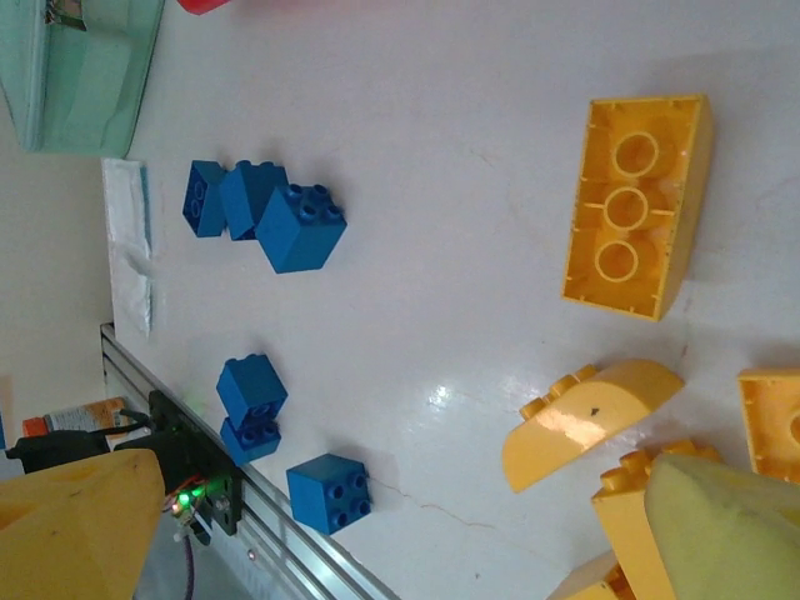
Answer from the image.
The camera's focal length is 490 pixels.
Would the yellow arch survive a crop that discards the left half of the image?
Answer: Yes.
If the gripper visits the yellow brick at x=636, y=206 and then comes home, is the outward part of the trip rightward as seen from the wrist camera?
Answer: Yes.
If a tool sits on the right side of the yellow arch in the camera's view and pushes it sideways, will the yellow arch move away from the gripper?
Answer: No.
